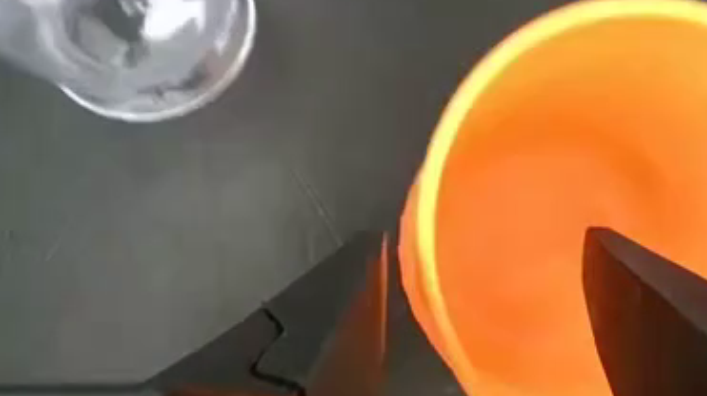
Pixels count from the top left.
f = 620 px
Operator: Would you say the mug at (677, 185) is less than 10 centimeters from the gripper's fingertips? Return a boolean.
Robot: True
